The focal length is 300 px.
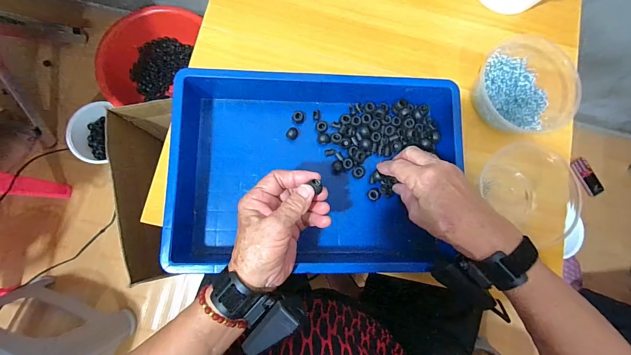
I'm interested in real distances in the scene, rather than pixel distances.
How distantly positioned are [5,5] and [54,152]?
1.322ft

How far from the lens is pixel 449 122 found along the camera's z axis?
1.296 ft

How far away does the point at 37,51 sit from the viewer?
34.61 inches

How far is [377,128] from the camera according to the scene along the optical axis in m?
0.427

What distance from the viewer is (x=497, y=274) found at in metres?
0.293

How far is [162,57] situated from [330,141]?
0.814 metres

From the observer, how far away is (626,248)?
0.987m

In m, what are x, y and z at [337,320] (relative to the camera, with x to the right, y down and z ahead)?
(0.030, 0.195, 0.404)

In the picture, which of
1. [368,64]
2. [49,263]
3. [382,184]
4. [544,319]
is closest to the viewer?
[544,319]

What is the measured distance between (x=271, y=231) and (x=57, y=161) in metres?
0.978

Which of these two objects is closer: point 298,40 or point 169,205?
point 169,205

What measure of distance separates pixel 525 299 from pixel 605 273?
108.9 cm

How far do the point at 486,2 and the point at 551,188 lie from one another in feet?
1.049

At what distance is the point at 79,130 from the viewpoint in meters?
0.804

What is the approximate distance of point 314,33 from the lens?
1.543 feet

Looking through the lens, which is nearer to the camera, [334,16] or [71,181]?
[334,16]

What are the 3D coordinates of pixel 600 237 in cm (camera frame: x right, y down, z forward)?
(100.1, 20.9, 103.7)

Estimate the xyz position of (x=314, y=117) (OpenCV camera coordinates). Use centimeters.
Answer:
(-0.1, -8.7, 42.4)

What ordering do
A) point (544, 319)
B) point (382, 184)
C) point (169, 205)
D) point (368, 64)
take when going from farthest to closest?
point (368, 64)
point (382, 184)
point (169, 205)
point (544, 319)

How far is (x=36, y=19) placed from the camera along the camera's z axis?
2.831 ft

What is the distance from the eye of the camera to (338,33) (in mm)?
472

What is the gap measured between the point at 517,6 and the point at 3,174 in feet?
4.384

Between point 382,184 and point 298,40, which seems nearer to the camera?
point 382,184
